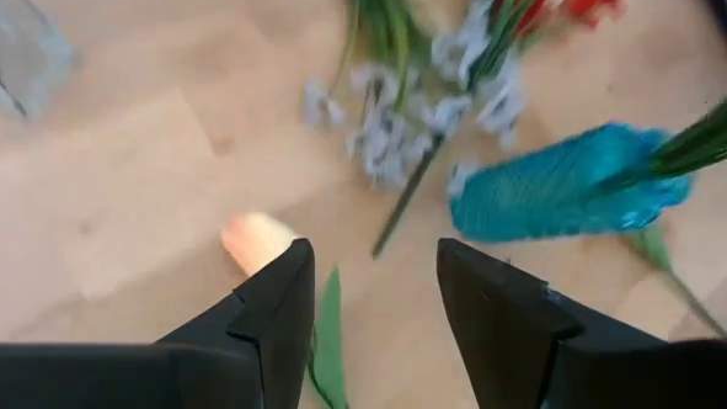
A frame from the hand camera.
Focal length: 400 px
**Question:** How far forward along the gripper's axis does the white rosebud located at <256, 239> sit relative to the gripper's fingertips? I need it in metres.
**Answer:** 0.115 metres

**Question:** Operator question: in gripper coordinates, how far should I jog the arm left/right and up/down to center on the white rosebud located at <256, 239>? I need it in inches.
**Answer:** 2.3 inches left, 2.0 inches down

